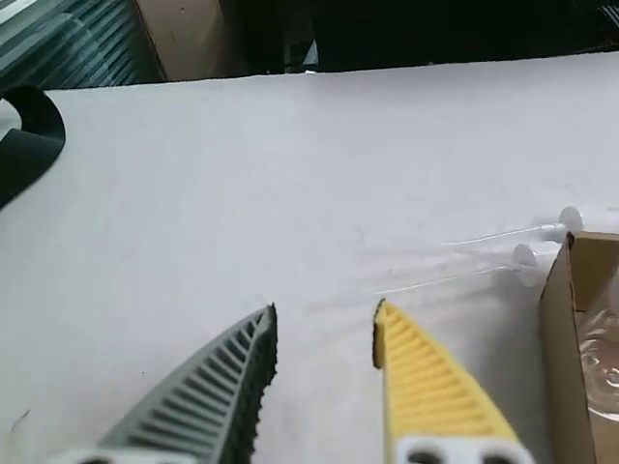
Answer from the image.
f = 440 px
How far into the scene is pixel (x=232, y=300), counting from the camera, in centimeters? It's about 25.0 centimeters away.
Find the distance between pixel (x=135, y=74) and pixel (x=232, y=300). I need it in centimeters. About 96.6 centimeters.
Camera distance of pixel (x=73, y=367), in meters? Around 0.231 meters.
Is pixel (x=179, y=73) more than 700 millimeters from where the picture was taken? yes
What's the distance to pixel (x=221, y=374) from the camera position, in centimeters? About 9.8 centimeters.
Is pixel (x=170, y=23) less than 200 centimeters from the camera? yes
